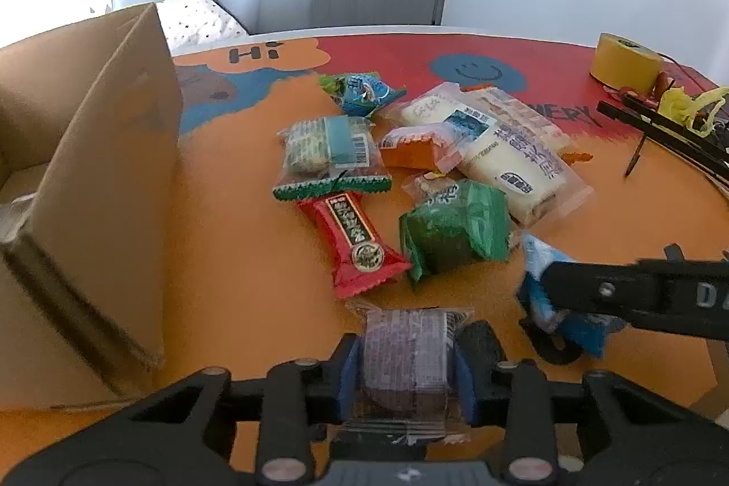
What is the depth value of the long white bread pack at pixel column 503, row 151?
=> 9.2 in
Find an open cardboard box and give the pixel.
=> column 91, row 196
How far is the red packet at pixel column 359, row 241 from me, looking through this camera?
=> 7.4 in
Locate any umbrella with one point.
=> not in view
